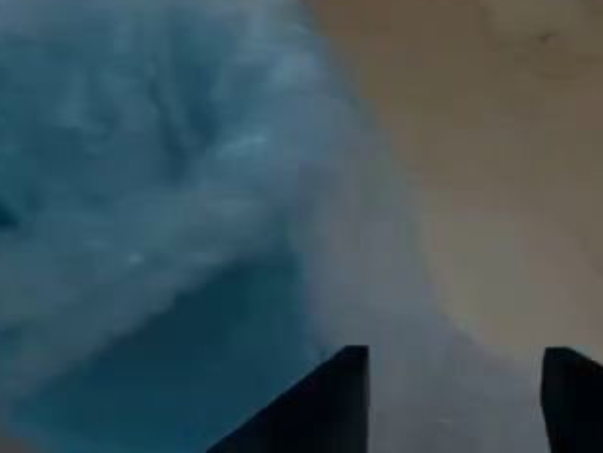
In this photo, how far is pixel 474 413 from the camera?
0.564ft

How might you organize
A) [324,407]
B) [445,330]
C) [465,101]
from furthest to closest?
[465,101], [445,330], [324,407]

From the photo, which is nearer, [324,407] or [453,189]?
[324,407]

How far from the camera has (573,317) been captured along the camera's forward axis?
186mm

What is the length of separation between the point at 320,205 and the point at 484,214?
60 mm

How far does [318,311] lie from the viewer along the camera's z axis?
203 mm

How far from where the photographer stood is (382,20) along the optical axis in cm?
30.7

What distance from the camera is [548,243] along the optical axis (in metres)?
0.206

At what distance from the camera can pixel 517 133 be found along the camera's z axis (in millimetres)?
243

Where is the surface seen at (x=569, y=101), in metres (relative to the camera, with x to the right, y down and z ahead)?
(0.112, -0.053, 0.251)

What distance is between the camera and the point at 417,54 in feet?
0.937

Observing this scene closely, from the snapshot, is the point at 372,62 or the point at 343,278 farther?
the point at 372,62

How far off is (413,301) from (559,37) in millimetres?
161

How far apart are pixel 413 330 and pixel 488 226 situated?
0.050 metres

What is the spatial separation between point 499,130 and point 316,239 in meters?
0.089

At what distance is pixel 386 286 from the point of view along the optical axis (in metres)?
0.205

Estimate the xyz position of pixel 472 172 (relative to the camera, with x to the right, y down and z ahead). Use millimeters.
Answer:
(66, -21, 233)

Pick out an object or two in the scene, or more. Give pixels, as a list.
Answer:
- blue trash bin [4, 280]
